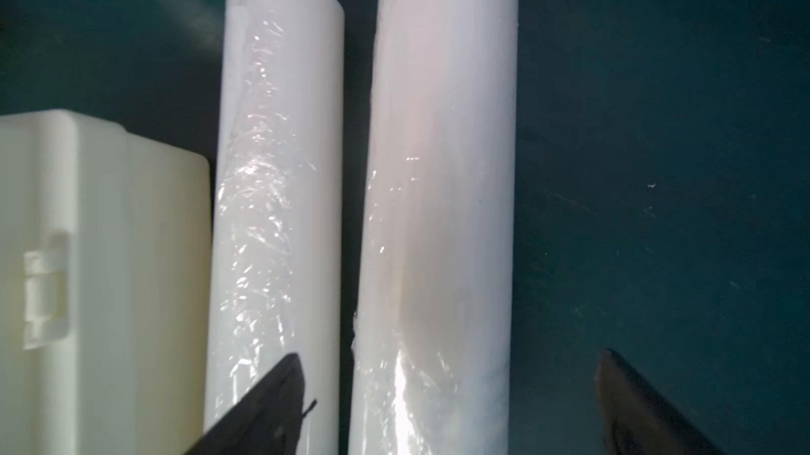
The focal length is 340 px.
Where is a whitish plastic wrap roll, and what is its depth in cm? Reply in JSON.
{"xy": [429, 405], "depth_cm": 12.5}
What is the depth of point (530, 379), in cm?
18.2
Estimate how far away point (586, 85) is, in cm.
20.1
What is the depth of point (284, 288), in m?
0.142
